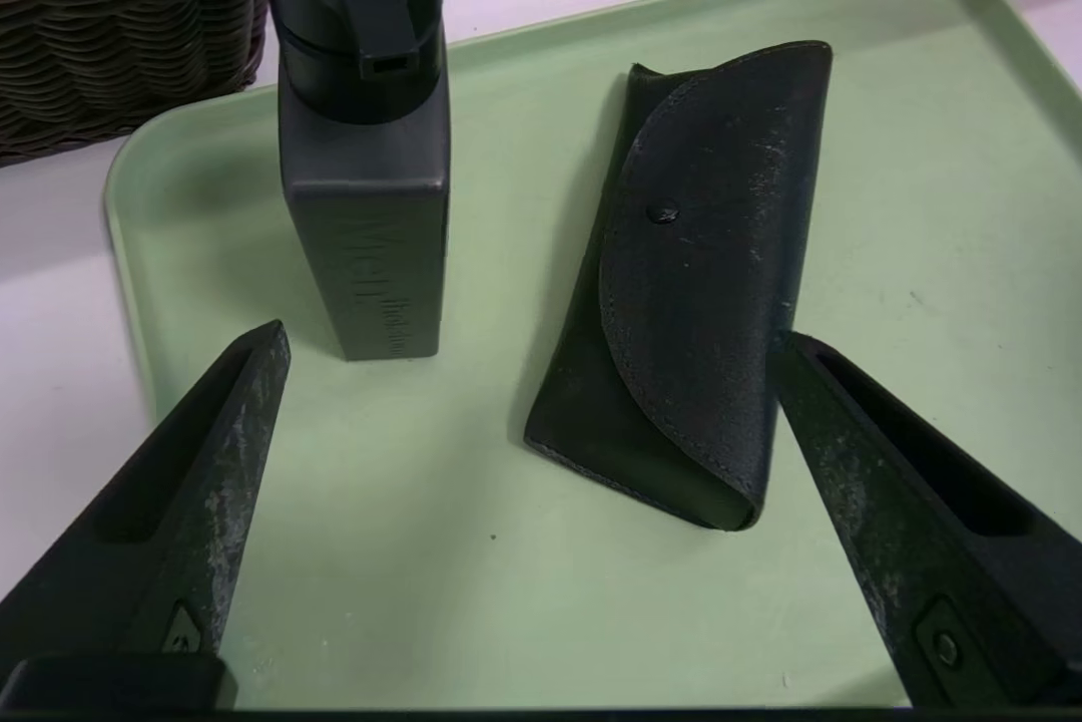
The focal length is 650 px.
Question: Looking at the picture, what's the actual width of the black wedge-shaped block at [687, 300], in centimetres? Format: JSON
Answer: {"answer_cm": 6.6}

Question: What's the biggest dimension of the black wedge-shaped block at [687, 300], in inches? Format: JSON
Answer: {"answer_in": 6.0}

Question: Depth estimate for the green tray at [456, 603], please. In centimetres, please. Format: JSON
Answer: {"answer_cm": 19.7}

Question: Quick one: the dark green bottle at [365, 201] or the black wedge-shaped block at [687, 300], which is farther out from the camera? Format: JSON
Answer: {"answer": "black wedge-shaped block"}

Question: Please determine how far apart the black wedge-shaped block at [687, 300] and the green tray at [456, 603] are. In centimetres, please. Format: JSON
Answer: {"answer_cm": 11.5}

